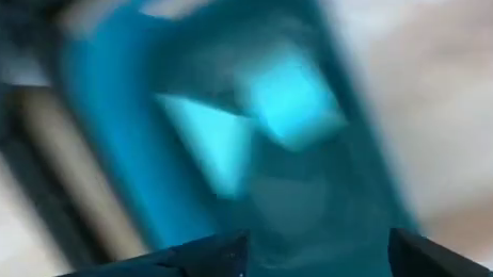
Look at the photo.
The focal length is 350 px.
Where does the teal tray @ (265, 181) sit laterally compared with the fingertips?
24 mm left
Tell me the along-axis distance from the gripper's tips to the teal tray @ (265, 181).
88 mm
